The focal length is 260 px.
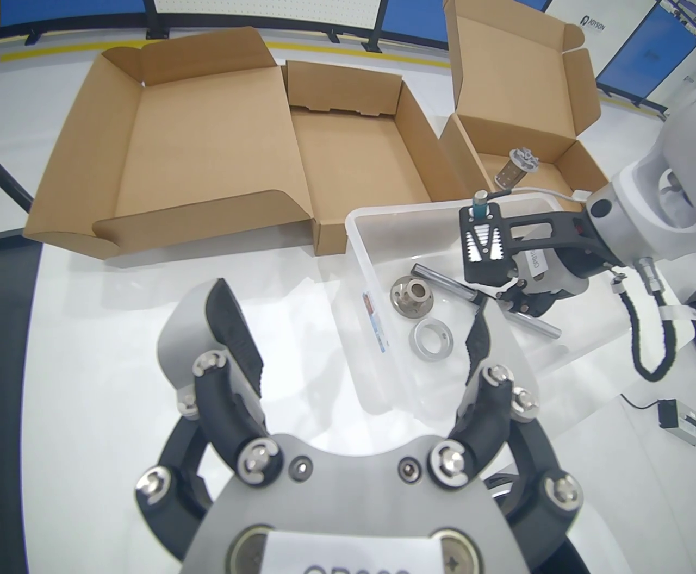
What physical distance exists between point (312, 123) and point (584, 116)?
1.813 ft

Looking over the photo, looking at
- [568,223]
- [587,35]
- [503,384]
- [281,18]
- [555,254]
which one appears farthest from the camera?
[587,35]

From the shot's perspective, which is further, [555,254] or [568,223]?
[555,254]

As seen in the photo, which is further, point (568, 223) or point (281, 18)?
point (281, 18)

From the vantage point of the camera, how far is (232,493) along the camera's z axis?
56 mm

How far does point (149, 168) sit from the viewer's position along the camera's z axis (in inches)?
11.67

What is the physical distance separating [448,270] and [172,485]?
0.368 meters

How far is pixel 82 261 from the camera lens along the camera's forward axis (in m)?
0.273

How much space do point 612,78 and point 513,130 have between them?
352.9cm

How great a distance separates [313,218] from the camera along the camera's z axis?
0.931ft

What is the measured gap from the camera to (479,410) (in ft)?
0.243

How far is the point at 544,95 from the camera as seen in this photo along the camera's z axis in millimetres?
486

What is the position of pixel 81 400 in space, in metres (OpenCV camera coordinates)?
(-0.246, 0.104, 0.222)

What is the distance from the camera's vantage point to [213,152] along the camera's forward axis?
12.06 inches

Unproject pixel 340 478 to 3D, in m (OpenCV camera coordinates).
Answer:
(-0.002, 0.044, 0.058)

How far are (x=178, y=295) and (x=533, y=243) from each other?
13.52 inches

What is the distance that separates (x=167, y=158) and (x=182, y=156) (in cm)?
1.9

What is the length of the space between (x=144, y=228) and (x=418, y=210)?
10.52 inches

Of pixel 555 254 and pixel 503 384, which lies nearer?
pixel 503 384

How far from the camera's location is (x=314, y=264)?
326 millimetres

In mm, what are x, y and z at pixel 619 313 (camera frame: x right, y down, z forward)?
(320, 31, 285)

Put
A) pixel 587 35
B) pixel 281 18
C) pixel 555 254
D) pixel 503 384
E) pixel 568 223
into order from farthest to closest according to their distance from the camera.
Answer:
pixel 587 35
pixel 281 18
pixel 555 254
pixel 568 223
pixel 503 384

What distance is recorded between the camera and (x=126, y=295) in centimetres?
26.8
